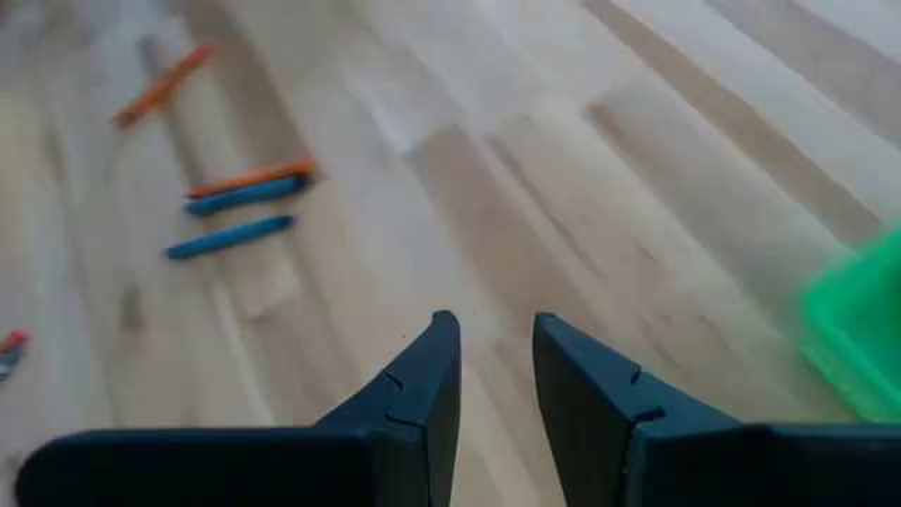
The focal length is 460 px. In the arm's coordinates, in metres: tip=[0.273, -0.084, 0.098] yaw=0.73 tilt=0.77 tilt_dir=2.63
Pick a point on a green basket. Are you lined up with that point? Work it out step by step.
Green basket: pixel (852, 302)
Going straight down, the gripper lands at: (555, 374)
Gap right in the picture ≈ 0.119 m
Gap up in the picture ≈ 0.024 m
Picture right, in the arm's axes = (cos(yaw), sin(yaw)) = (cos(0.73), sin(0.73)) = (0.745, 0.667)
Picture up, in the arm's axes = (-sin(yaw), cos(yaw)) = (-0.667, 0.745)
Move = gap right × picture right + gap up × picture up = 0.119 × (0.745, 0.667) + 0.024 × (-0.667, 0.745) = (0.073, 0.097) m
Target = tip + move = (0.273, -0.084) + (0.073, 0.097) = (0.346, 0.013) m
Length of the move = √(0.073² + 0.097²) = 0.121 m
Lined up (within 0.02 m)? 0.121 ≥ 0.02, so no
